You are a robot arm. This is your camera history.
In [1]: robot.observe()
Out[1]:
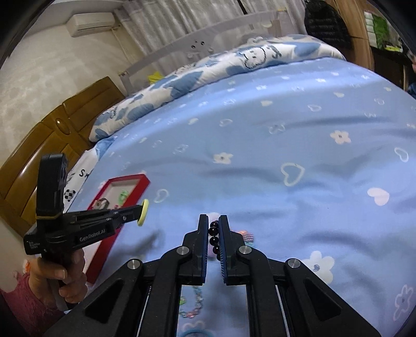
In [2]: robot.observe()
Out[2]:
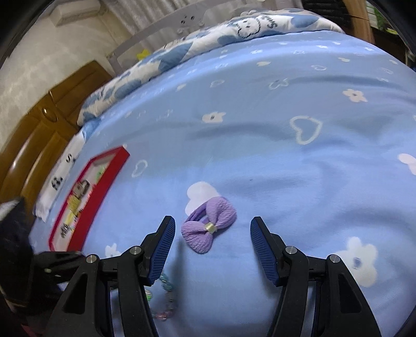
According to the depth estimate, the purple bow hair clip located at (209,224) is 12.1 cm from the camera.
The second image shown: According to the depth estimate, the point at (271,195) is 12.5 cm from the camera.
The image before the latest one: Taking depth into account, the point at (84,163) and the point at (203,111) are 74.9 cm apart.
